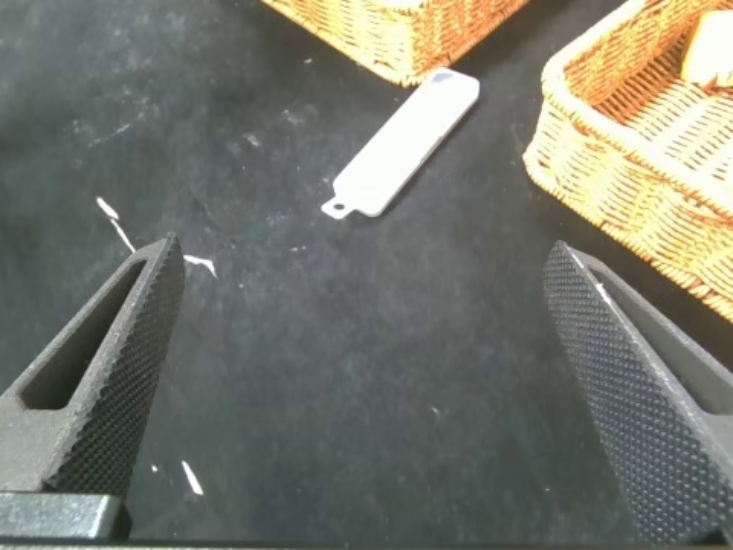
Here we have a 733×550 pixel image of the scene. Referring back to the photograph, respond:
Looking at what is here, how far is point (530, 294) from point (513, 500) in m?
0.109

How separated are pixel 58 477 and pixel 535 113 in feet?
1.142

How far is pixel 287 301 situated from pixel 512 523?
166 mm

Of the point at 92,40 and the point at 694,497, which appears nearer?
the point at 694,497

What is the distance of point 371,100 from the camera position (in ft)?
1.217

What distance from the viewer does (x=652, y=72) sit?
33.6cm

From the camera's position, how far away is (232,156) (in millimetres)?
363

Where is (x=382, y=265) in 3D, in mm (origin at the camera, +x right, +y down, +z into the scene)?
(9, -6, 305)

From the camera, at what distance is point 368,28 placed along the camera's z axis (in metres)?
0.353

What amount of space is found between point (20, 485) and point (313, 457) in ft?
0.679

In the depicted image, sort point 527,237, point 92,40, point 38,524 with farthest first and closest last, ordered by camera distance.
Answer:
1. point 92,40
2. point 527,237
3. point 38,524

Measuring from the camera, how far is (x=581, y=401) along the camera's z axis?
25.4 centimetres

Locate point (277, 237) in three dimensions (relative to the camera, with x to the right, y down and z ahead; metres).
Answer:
(-0.059, -0.025, 0.324)

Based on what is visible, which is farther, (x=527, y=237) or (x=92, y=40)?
(x=92, y=40)

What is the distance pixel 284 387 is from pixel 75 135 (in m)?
0.294

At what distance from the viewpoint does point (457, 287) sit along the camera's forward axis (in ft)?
0.956

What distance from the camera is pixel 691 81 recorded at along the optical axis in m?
0.330

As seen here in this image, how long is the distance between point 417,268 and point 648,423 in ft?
0.704

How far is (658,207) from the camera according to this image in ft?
0.834

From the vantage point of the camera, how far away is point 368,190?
32.6 cm

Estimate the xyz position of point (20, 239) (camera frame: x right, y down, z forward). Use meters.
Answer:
(-0.260, -0.027, 0.351)

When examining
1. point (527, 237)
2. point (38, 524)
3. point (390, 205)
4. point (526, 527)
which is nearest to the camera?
point (38, 524)

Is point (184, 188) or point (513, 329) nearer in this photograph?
point (513, 329)
